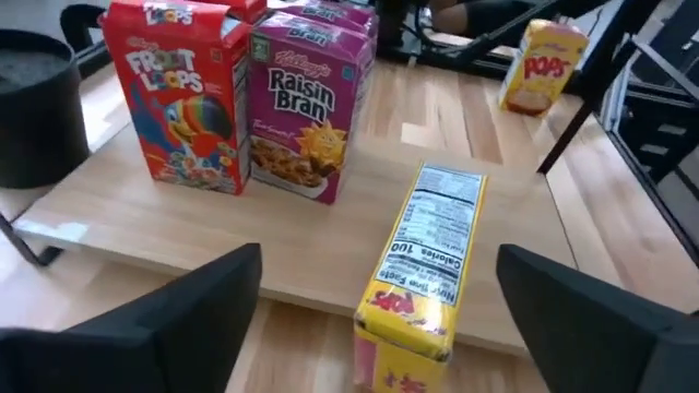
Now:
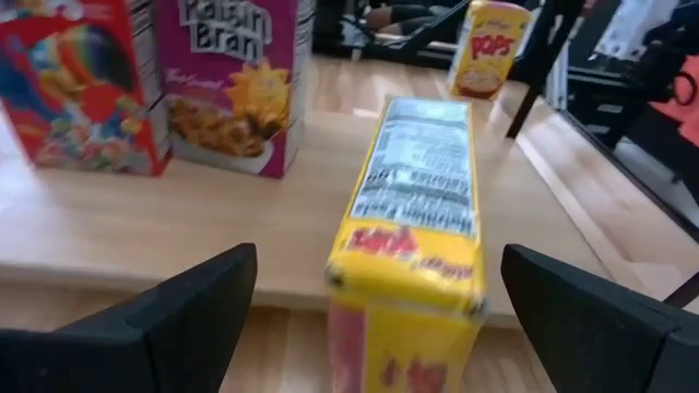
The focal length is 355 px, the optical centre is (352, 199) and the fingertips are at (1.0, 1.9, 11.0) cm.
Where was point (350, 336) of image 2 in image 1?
[366, 355]
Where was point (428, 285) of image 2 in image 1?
[416, 336]
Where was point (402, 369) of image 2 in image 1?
[397, 379]
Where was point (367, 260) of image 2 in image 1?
[382, 313]
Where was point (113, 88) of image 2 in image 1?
[215, 137]
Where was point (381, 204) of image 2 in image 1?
[397, 273]
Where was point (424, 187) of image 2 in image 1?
[428, 262]
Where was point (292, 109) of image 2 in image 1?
[345, 158]
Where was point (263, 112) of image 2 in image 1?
[323, 158]
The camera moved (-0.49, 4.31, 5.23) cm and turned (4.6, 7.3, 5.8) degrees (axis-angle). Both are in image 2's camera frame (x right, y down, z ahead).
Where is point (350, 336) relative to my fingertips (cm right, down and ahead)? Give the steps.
Same point in image 1: (366, 355)
Lens distortion: small
With the camera's turn undone = (366, 355) rotated by (-4.6, -7.3, -5.8) degrees = (338, 390)
Parallax in y = 390 − 336 = 54 px
Pixels from centre = 390 − 199 = 191 px
Depth = (focal length × move down − pixels from centre × move ahead) ÷ parallax = (355 × 4.31 − 191 × 5.23) ÷ 54 = (1530.05 − 998.93) ÷ 54 = 531.12 ÷ 54 = 9.8 cm
Right of the camera = (x − centre x) × depth ÷ focal length = (350 − 352) × 9.8 ÷ 355 = -0.1 cm
Down from the camera = (y − centre y) × depth ÷ focal length = (336 − 199) × 9.8 ÷ 355 = 3.8 cm
From the fingertips = (right, down, depth) − fingertips = (-0.1, 3.8, 9.8) − (1.0, 1.9, 11.0) = (-1.1, 1.9, -1.2) cm
If I closed now, would that point be between the fingertips? maybe
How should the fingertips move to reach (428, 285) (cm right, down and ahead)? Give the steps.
Same point in image 1: (416, 336)
Lens distortion: small
With the camera's turn undone = (416, 336) rotated by (-4.6, -7.3, -5.8) degrees = (387, 362)
Parallax in y = 362 − 285 = 77 px
Pixels from centre = 362 − 199 = 163 px
Depth = (focal length × move down − pixels from centre × move ahead) ÷ parallax = (355 × 4.31 − 163 × 5.23) ÷ 77 = (1530.05 − 852.49) ÷ 77 = 677.56 ÷ 77 = 8.8 cm
Right of the camera = (x − centre x) × depth ÷ focal length = (428 − 352) × 8.8 ÷ 355 = 1.9 cm
Down from the camera = (y − centre y) × depth ÷ focal length = (285 − 199) × 8.8 ÷ 355 = 2.1 cm
From the fingertips = (right, down, depth) − fingertips = (1.9, 2.1, 8.8) − (1.0, 1.9, 11.0) = (0.9, 0.2, -2.2) cm
If I closed now, would that point be between the fingertips? yes
